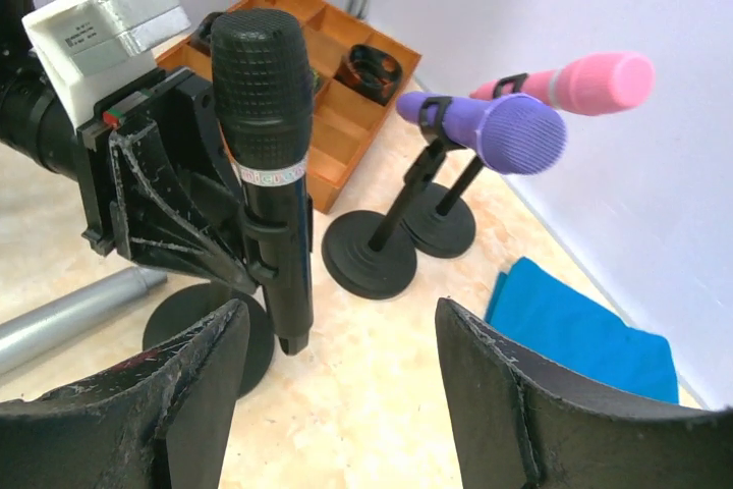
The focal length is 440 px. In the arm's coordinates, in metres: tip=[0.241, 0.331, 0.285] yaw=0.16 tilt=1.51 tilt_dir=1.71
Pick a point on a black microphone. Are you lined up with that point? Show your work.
Black microphone: at (263, 71)
Spot straight below the gripper: (237, 462)
Offset right in the picture ≈ -0.041 m (measured in the arm's xy plane; from this camera angle, the point appears right of the landing spot)
Offset up in the picture ≈ 0.091 m
Picture right, in the arm's axes = (cos(yaw), sin(yaw)) = (cos(0.16), sin(0.16)) = (0.987, 0.159)
Picture up, in the arm's axes = (-sin(yaw), cos(yaw)) = (-0.159, 0.987)
Move = offset right × picture right + offset up × picture up = -0.041 × (0.987, 0.159) + 0.091 × (-0.159, 0.987) = (-0.055, 0.083) m
New position = tip + move = (0.241, 0.331) + (-0.055, 0.083) = (0.186, 0.414) m
Length of the move = √((-0.055)² + 0.083²) = 0.100 m
Lined up (within 0.02 m)? 0.100 ≥ 0.02, so no
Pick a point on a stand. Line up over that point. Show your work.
Stand: at (200, 300)
Spot straight below the gripper: (237, 462)
Offset right in the picture ≈ -0.056 m
Offset up in the picture ≈ 0.126 m
Picture right, in the arm's axes = (cos(yaw), sin(yaw)) = (cos(0.16), sin(0.16)) = (0.987, 0.159)
Picture up, in the arm's axes = (-sin(yaw), cos(yaw)) = (-0.159, 0.987)
Move = offset right × picture right + offset up × picture up = -0.056 × (0.987, 0.159) + 0.126 × (-0.159, 0.987) = (-0.075, 0.115) m
New position = tip + move = (0.241, 0.331) + (-0.075, 0.115) = (0.166, 0.446) m
Length of the move = √((-0.075)² + 0.115²) = 0.137 m
Lined up before the move (within 0.02 m)? 0.137 ≥ 0.02, so no
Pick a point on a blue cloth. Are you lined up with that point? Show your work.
Blue cloth: at (542, 313)
Spot straight below the gripper: (237, 462)
Offset right in the picture ≈ 0.323 m
Offset up in the picture ≈ 0.173 m
Picture right, in the arm's axes = (cos(yaw), sin(yaw)) = (cos(0.16), sin(0.16)) = (0.987, 0.159)
Picture up, in the arm's axes = (-sin(yaw), cos(yaw)) = (-0.159, 0.987)
Move = offset right × picture right + offset up × picture up = 0.323 × (0.987, 0.159) + 0.173 × (-0.159, 0.987) = (0.291, 0.222) m
New position = tip + move = (0.241, 0.331) + (0.291, 0.222) = (0.532, 0.553) m
Length of the move = √(0.291² + 0.222²) = 0.366 m
Lined up (within 0.02 m)? 0.366 ≥ 0.02, so no
